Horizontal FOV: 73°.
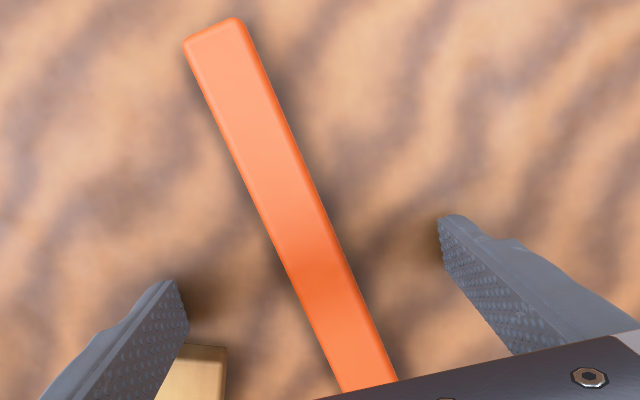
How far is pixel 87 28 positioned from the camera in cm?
16.4

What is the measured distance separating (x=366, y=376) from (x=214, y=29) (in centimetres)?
14.9

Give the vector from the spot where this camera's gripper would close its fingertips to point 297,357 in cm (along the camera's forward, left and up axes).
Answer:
(1.4, 0.6, -4.0)

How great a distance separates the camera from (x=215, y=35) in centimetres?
15.2

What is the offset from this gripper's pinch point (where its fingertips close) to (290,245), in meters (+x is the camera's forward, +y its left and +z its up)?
(-0.013, 0.008, 0.014)

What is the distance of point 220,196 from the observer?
179mm

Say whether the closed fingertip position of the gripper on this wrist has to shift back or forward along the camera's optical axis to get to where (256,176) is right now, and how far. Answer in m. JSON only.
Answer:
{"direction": "back", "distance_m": 0.019}

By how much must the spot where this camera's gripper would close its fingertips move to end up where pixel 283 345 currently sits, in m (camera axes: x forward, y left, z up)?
(0.012, 0.013, -0.034)

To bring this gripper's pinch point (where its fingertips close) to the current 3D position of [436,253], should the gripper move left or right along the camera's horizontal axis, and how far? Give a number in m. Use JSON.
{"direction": "right", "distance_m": 0.054}

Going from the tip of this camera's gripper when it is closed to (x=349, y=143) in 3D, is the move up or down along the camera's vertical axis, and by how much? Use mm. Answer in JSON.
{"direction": "up", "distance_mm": 54}

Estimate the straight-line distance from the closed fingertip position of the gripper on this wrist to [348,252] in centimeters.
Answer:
1.9

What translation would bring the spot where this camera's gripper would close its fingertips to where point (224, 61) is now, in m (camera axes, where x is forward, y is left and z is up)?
(-0.029, 0.030, 0.080)

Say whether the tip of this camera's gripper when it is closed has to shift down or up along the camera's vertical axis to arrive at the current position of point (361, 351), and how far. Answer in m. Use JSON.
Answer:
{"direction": "down", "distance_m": 0.031}

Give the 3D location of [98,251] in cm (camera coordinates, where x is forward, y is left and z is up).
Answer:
(18.4, 9.3, -2.2)

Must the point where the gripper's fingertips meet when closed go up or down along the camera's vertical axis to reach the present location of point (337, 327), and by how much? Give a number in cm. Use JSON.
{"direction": "down", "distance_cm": 2.1}

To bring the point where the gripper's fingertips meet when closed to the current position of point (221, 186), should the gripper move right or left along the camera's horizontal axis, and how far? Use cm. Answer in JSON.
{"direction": "left", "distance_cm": 3.7}

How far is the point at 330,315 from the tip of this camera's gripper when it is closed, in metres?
0.018

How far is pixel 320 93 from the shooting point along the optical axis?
0.171 metres

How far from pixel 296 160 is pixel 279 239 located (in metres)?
0.032

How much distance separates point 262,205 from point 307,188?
0.060ft
